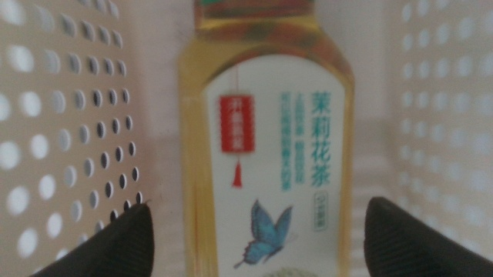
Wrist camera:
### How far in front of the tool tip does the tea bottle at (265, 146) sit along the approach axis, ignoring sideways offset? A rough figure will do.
1 inch more.

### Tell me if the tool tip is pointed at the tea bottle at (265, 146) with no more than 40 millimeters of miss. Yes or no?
Yes.

